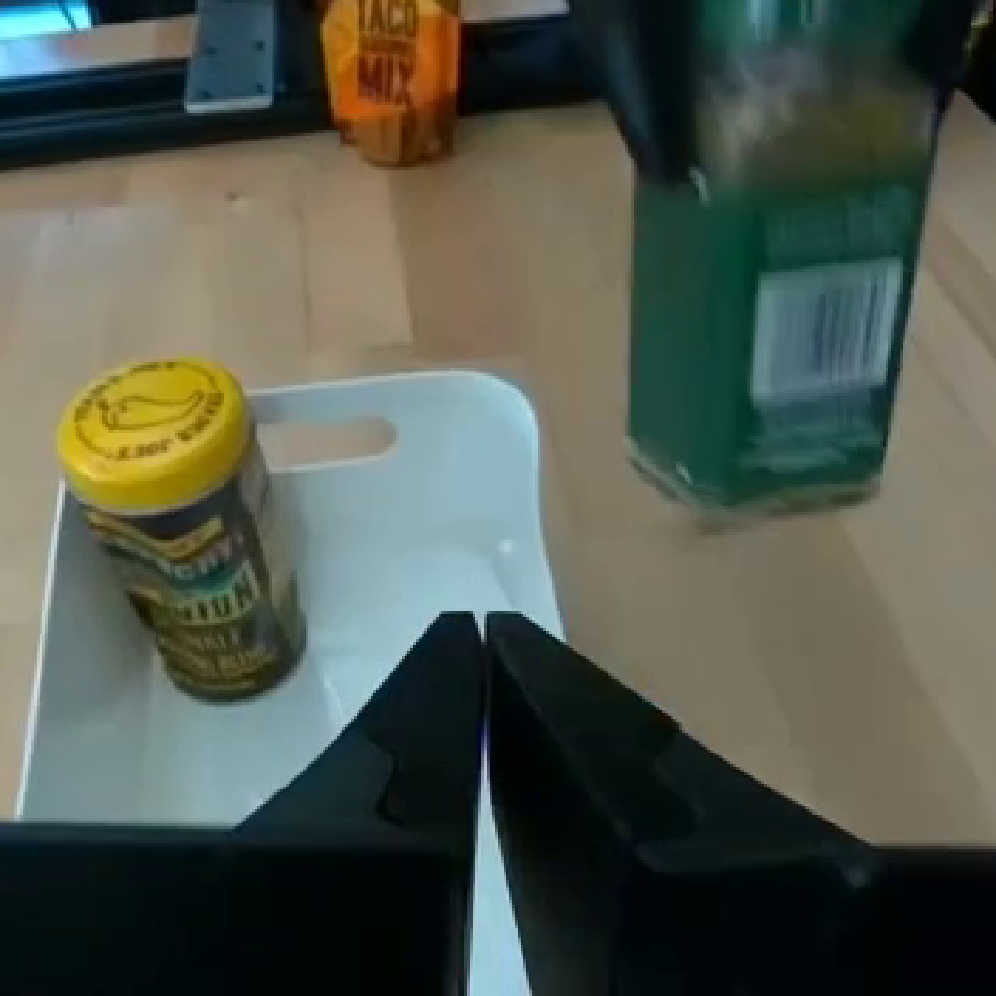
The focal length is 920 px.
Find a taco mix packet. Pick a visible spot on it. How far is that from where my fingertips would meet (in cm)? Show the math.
Where the fingertips would meet: pixel (452, 656), depth ≈ 11.0 cm
Taco mix packet: pixel (394, 29), depth ≈ 44.7 cm
Forward = object depth − fingertip depth = 44.7 − 11.0 = 33.7 cm
Right of the fingertips ≈ 0.3 cm
Down from the fingertips ≈ -24.8 cm
Straight-line distance = √(forward² + right² + down²) = √(33.7² + 0.3² + (-24.8)²) = 41.8 cm
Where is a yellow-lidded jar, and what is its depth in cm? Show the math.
Location: (179, 530)
Edges: (104, 550), (267, 512)
Size in the image = √((267 − 104)² + (550 − 512)²) = 167 px
Physical size ≈ 4.3 cm
Depth = focal length × physical size ÷ size in the image = 920 × 4.3 ÷ 167 = 23.7 cm
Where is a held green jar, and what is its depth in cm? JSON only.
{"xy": [779, 247], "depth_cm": 16.6}
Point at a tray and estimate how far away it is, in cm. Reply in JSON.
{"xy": [417, 556], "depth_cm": 32.9}
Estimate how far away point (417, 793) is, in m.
0.06
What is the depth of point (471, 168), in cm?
49.0
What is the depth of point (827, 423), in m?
0.18
